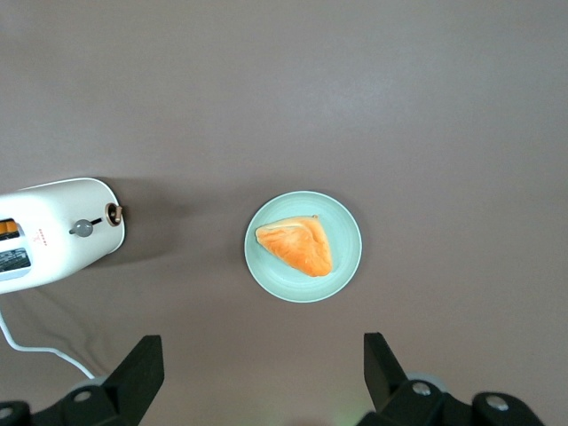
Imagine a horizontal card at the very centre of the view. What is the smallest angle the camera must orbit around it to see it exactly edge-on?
78°
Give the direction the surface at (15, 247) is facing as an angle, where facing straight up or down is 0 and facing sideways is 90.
8°
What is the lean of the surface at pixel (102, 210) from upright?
2°
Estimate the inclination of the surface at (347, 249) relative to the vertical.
82°
